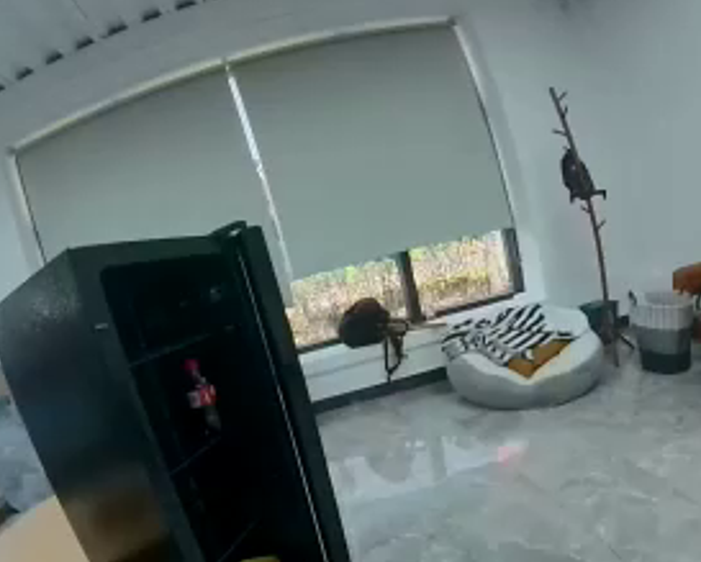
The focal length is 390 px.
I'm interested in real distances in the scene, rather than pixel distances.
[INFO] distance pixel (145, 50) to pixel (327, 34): 128 centimetres.
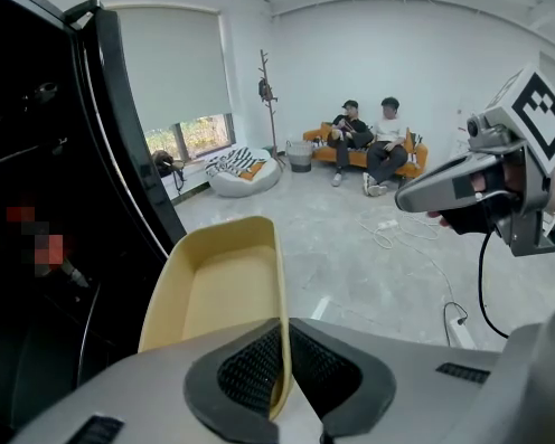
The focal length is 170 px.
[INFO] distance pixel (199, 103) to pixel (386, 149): 247 centimetres.
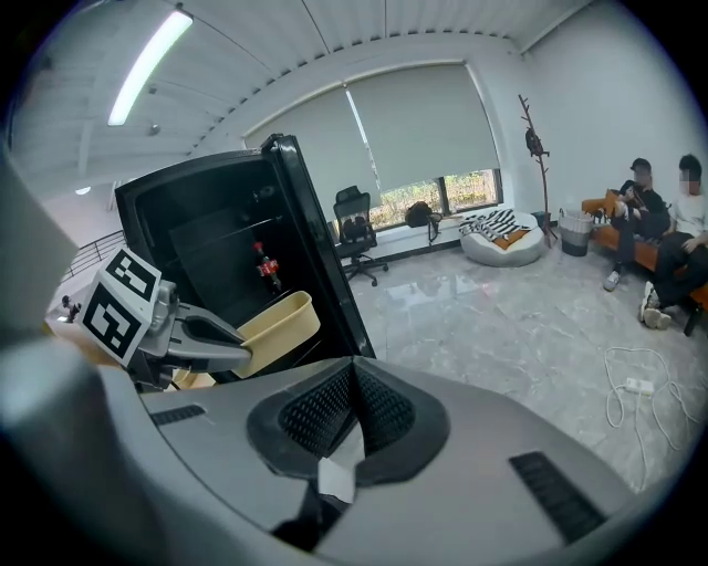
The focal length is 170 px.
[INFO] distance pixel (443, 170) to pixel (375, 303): 191 centimetres.
